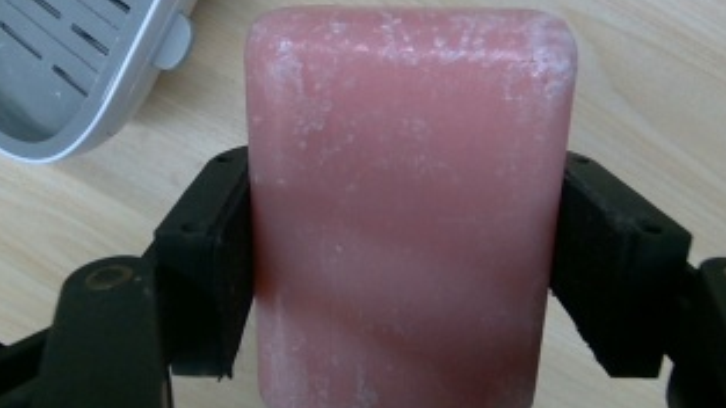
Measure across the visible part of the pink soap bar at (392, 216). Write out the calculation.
Physical size ≈ 4.5 cm
Endpoints: (254, 215), (555, 219)
Size in the image = √((555 − 254)² + (219 − 215)²) = 301 px
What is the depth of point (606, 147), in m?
0.206
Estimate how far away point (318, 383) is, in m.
0.078
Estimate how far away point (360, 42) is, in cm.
6.7
